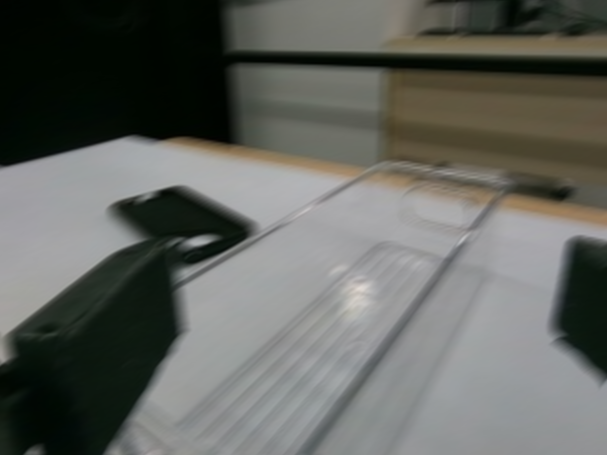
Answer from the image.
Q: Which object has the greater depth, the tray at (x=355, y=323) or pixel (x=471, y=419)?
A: tray at (x=355, y=323)
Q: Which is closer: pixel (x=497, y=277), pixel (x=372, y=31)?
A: pixel (x=497, y=277)
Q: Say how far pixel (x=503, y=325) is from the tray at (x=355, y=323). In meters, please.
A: 0.094
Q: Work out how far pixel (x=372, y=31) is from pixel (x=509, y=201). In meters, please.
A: 1.158
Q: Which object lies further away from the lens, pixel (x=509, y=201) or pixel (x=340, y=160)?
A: pixel (x=340, y=160)
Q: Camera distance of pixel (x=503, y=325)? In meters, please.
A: 0.252
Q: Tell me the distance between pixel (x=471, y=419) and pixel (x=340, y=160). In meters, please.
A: 1.583
